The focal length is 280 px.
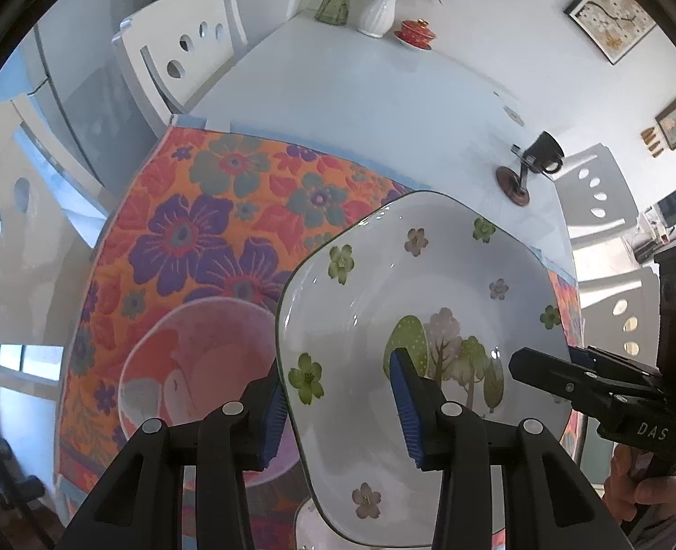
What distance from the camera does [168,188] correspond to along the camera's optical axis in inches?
10.06

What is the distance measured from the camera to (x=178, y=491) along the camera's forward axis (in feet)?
0.164

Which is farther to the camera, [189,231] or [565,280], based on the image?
[565,280]

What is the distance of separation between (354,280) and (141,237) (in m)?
0.237

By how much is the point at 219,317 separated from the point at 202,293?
0.057 m

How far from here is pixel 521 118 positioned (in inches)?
24.73

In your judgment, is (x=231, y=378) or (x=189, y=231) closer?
(x=231, y=378)

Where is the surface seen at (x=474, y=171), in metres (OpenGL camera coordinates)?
(0.232, 0.178, -0.418)

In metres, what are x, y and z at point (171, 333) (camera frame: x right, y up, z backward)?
(-0.121, -0.041, -0.175)

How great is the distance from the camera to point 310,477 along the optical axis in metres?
0.076

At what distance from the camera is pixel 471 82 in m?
0.599

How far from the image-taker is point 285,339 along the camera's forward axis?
0.093 metres

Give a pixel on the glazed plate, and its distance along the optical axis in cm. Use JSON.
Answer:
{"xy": [418, 299], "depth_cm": 14.9}

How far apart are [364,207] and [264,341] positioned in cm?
18.5

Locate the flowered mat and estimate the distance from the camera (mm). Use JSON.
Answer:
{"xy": [200, 235], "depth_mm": 252}

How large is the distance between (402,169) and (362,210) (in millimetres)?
110

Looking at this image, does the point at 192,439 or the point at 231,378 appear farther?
the point at 231,378

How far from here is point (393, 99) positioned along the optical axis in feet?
1.421

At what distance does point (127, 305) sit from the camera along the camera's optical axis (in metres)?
0.209
